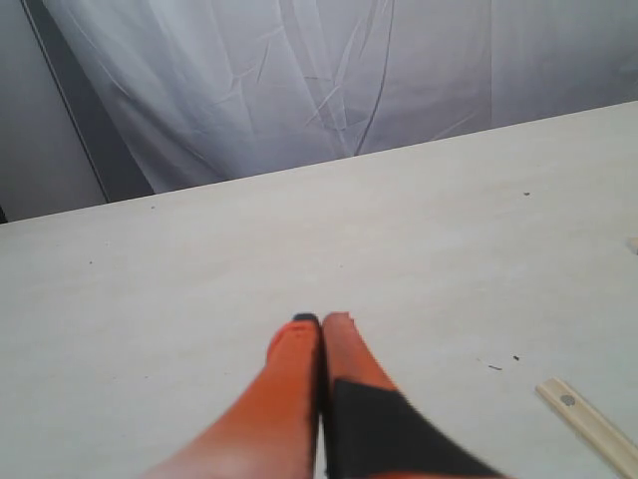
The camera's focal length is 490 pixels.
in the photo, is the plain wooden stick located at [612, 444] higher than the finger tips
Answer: no
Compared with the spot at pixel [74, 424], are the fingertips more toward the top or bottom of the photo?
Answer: top
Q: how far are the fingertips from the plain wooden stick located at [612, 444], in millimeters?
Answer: approx. 247 millimeters
